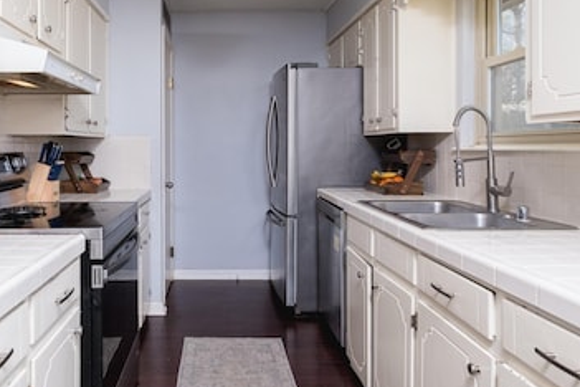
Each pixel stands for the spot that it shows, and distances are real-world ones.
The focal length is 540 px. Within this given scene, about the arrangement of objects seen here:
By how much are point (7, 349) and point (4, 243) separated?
22.0 inches

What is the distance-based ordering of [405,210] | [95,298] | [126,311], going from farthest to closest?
[405,210] → [126,311] → [95,298]

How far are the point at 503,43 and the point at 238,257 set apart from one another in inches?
116

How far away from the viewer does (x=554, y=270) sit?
4.72ft

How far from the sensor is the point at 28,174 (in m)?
2.82

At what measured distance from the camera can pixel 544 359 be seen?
132cm

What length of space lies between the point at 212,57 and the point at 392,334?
11.0ft

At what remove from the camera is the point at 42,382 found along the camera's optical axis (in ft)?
4.62

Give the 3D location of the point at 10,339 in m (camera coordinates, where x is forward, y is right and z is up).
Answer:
(1.19, -0.64, -0.33)

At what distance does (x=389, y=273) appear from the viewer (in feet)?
7.80

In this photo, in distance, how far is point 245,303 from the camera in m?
4.31

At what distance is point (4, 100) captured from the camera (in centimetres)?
254

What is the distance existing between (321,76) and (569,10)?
2275 millimetres

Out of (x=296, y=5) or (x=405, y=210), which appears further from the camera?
(x=296, y=5)

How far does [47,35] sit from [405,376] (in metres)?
2.07

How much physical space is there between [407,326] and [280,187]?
2214mm

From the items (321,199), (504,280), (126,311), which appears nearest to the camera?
(504,280)

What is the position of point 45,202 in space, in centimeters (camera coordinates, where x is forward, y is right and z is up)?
(270, -128, -5)

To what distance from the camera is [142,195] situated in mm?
3217

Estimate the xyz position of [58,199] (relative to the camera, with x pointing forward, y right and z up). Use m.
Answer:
(2.88, -1.29, -0.03)

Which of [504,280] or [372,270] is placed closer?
[504,280]

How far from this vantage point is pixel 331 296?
352 cm
